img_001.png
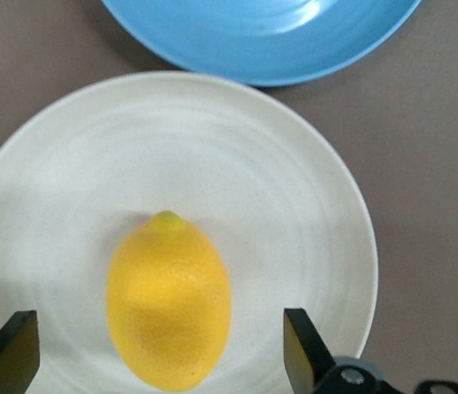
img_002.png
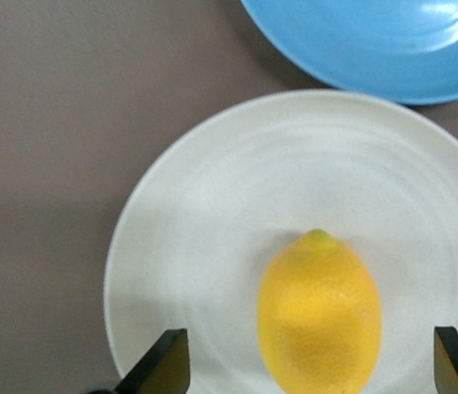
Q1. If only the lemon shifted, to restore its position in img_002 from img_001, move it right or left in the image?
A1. right

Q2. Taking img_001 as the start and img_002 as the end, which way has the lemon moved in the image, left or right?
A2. right

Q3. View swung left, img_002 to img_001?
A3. no

